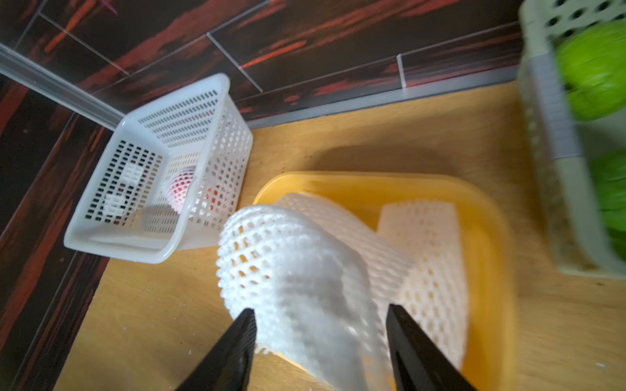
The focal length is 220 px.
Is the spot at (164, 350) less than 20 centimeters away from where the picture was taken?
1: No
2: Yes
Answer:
1
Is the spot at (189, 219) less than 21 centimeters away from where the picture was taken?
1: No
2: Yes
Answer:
1
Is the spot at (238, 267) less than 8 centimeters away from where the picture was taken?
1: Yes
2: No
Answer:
2
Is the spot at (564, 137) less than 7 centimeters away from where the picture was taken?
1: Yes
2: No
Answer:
2
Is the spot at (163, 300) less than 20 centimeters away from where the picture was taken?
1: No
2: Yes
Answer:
1
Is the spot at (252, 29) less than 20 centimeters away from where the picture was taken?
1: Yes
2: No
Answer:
2
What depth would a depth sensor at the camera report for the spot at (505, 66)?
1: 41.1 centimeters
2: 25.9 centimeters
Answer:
2
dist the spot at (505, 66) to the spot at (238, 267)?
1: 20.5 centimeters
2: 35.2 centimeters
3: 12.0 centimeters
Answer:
2
